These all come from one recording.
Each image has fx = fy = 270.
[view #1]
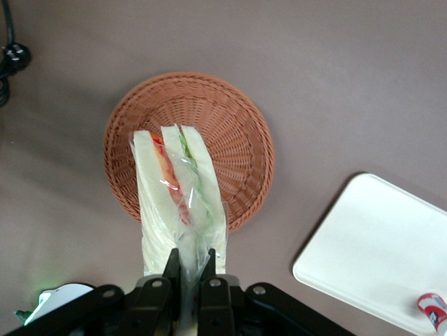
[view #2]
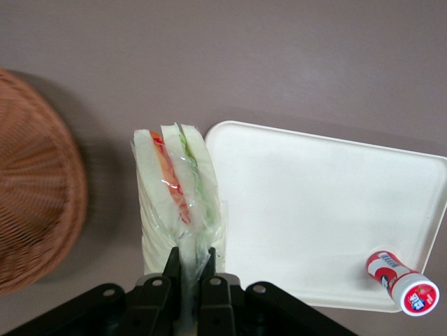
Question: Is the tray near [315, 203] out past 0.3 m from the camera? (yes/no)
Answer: yes

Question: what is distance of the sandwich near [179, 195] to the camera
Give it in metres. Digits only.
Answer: 0.170

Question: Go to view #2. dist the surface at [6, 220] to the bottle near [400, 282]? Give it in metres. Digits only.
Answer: 0.547

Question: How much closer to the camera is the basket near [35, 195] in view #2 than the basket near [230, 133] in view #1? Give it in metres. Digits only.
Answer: 0.123

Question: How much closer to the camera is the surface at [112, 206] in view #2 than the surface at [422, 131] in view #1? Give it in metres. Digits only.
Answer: 0.092

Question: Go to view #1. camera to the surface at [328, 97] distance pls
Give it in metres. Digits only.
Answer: 0.466

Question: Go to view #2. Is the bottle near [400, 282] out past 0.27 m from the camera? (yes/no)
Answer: yes

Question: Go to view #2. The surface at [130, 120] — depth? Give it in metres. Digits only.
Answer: 0.360

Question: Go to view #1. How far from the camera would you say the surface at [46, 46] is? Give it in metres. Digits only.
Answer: 0.464

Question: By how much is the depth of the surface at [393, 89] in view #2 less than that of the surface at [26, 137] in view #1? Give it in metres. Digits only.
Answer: 0.138

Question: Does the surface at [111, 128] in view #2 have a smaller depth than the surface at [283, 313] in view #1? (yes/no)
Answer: no

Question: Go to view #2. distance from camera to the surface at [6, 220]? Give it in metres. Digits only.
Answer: 0.359

